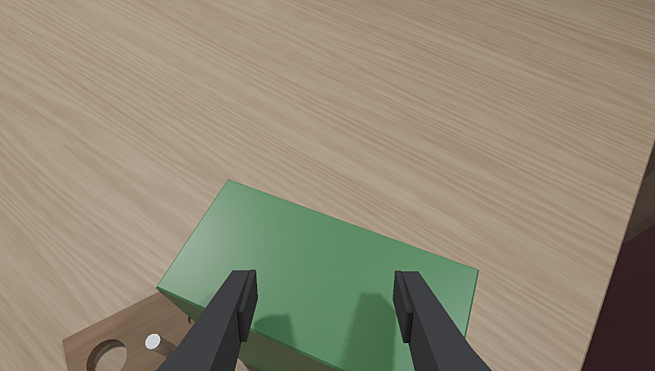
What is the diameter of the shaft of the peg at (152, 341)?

10 mm

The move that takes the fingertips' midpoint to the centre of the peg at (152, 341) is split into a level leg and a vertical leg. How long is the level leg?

119 mm

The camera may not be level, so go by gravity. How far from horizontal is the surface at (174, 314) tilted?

0 degrees

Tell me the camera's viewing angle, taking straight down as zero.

33 degrees

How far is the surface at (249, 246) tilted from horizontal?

0 degrees

